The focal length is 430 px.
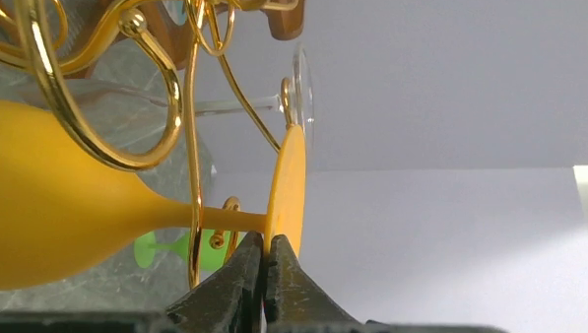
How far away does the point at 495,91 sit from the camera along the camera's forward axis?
0.828 meters

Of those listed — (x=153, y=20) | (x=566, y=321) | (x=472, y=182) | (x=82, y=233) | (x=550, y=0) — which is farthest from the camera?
(x=472, y=182)

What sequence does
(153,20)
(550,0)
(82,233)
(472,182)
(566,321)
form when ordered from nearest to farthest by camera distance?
1. (82,233)
2. (153,20)
3. (550,0)
4. (566,321)
5. (472,182)

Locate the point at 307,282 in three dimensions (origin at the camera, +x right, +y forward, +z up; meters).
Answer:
(0.003, 0.098, -0.027)

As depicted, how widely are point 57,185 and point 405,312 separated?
84.6 centimetres

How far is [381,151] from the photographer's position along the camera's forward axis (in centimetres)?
100.5

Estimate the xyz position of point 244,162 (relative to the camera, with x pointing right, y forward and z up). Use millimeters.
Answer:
(-125, 1082, 10)

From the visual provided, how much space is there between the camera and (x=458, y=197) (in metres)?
1.000

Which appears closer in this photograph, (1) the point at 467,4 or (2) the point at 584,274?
(1) the point at 467,4

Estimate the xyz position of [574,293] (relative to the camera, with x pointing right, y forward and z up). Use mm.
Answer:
(571, 851, -257)

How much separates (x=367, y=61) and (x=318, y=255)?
44.0cm

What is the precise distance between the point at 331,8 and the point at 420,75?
221 mm

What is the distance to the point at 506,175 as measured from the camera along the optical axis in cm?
101.6

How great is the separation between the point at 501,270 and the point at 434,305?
0.544 ft

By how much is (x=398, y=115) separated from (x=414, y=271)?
33.7cm

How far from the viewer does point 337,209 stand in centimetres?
102.9

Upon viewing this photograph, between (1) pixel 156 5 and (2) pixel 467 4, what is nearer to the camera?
(1) pixel 156 5

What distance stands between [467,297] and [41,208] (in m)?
0.894

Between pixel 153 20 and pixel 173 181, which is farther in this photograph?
pixel 173 181

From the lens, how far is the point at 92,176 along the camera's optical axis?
0.150m

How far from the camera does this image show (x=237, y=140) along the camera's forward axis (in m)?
1.012

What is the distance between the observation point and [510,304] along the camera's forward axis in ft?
2.800

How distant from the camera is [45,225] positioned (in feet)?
0.469
